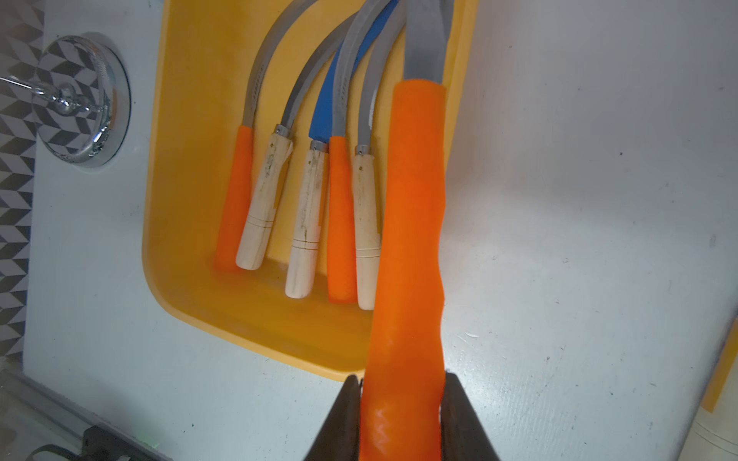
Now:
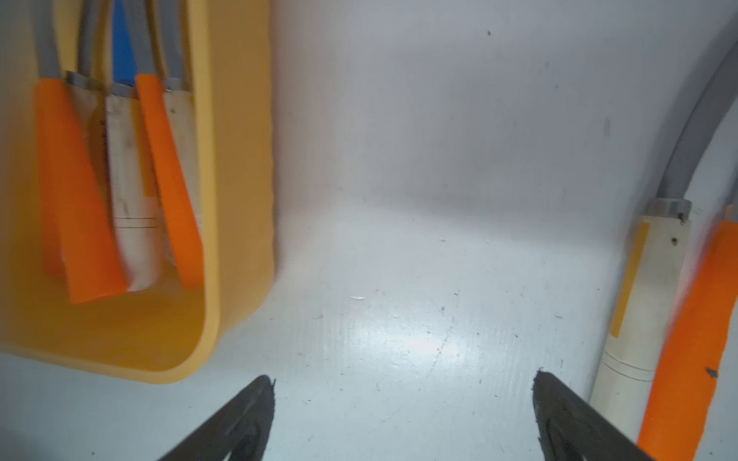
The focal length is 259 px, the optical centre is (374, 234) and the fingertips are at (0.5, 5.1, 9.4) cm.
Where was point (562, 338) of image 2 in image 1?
[654, 403]
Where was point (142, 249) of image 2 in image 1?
[308, 266]
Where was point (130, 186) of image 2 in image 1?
[311, 217]
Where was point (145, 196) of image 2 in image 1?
[317, 226]
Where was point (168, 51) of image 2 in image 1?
[361, 123]
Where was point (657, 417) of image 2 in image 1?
out of view
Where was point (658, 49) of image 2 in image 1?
out of view
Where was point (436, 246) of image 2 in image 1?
[550, 305]
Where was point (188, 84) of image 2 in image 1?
[372, 150]
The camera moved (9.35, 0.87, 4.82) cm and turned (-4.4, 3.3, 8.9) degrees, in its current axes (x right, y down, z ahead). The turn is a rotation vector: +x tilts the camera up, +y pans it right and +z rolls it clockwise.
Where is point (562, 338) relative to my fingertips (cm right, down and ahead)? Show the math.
Match in image 1: (654, 403)
Lens distortion: small
Without the rotation = (654, 403) rotated by (4.4, -3.3, -8.9) degrees = (633, 328)
Disparity in x = 633 - 562 = 71 px
Pixels from centre = 633 - 374 = 259 px
Depth = (focal length · move right - pixels from centre · move ahead) / disparity = (259 · 9.35 - 259 · 4.82) / 71 = (2421.65 - 1248.38) / 71 = 1173.27 / 71 = 16.5 cm
Right of the camera ≈ 11.9 cm
Down from the camera ≈ 6.2 cm
From the fingertips = (right, down, depth) - fingertips = (11.9, 6.2, 16.5) - (0.5, 5.1, 9.4) = (11.4, 1.1, 7.1) cm
Between the fingers? no
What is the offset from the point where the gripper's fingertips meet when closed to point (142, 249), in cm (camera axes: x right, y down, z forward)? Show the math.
Match in image 1: (308, 266)
Lens distortion: small
Without the rotation = (308, 266) rotated by (4.4, -3.3, -8.9) degrees = (297, 257)
Disparity in x = 297 - 142 = 155 px
Pixels from centre = 297 - 374 = -77 px
Depth = (focal length · move right - pixels from centre · move ahead) / disparity = (259 · 9.35 - (-77) · 4.82) / 155 = (2421.65 - (-371.14)) / 155 = 2792.79 / 155 = 18.0 cm
Right of the camera ≈ -16.3 cm
Down from the camera ≈ 1.0 cm
From the fingertips = (right, down, depth) - fingertips = (-16.3, 1.0, 18.0) - (0.5, 5.1, 9.4) = (-16.8, -4.1, 8.6) cm
Between the fingers? no
